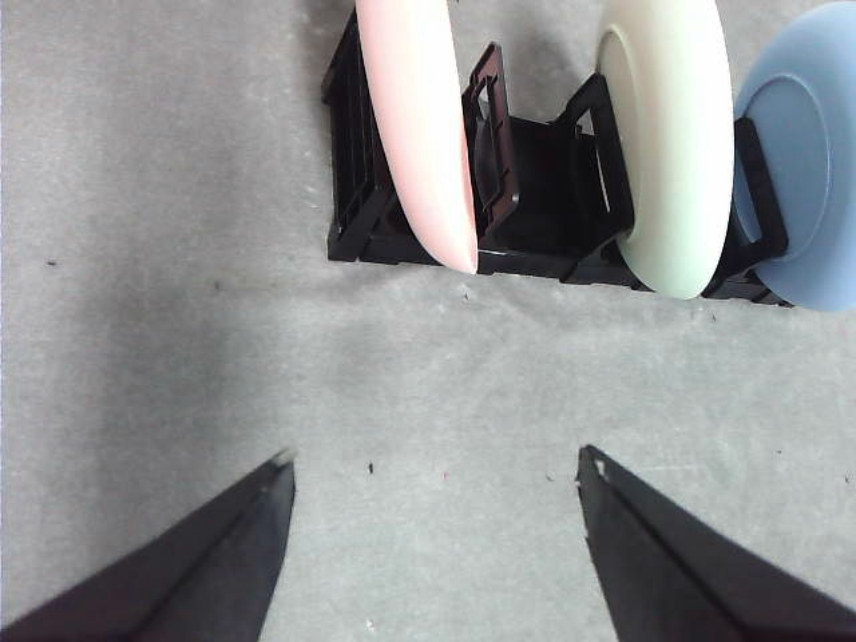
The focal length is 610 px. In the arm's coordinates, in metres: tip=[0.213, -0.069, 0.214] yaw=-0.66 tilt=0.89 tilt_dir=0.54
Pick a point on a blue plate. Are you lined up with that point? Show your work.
Blue plate: at (797, 94)
Going straight down, the gripper lands at: (271, 553)
Offset right in the image ≈ 0.269 m
Offset up in the image ≈ 0.266 m
Image right, in the arm's axes = (cos(yaw), sin(yaw)) = (cos(-0.66), sin(-0.66)) = (0.790, -0.613)
Image up, in the arm's axes = (-sin(yaw), cos(yaw)) = (0.613, 0.790)
Move = offset right × image right + offset up × image up = 0.269 × (0.790, -0.613) + 0.266 × (0.613, 0.790) = (0.376, 0.045) m
Goal = tip + move = (0.213, -0.069) + (0.376, 0.045) = (0.589, -0.024) m
Length of the move = √(0.376² + 0.045²) = 0.379 m
Lined up (within 0.02 m)? 0.379 ≥ 0.02, so no
